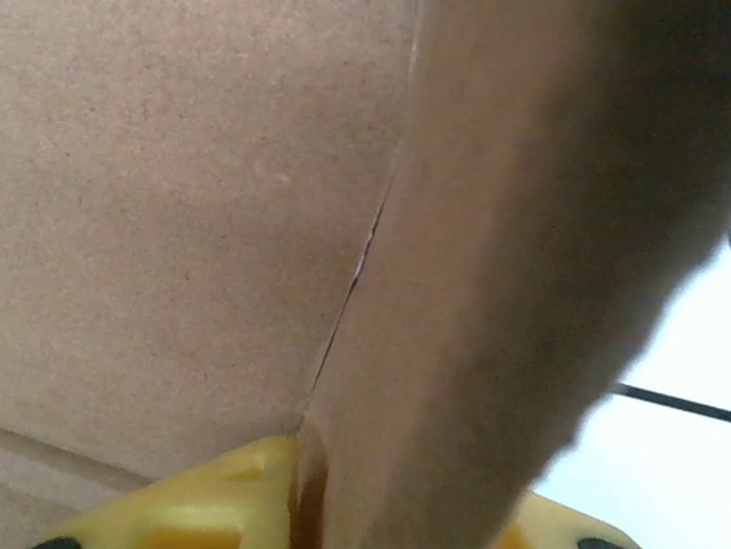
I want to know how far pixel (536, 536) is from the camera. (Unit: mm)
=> That's 71 mm.
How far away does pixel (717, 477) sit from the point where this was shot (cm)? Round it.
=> Roughly 18 cm from the viewpoint.
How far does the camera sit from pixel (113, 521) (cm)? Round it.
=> Its depth is about 7 cm.
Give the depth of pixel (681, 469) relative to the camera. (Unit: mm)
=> Depth: 180 mm.
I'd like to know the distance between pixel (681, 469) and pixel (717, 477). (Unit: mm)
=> I get 10 mm.
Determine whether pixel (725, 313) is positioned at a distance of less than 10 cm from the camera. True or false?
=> False.
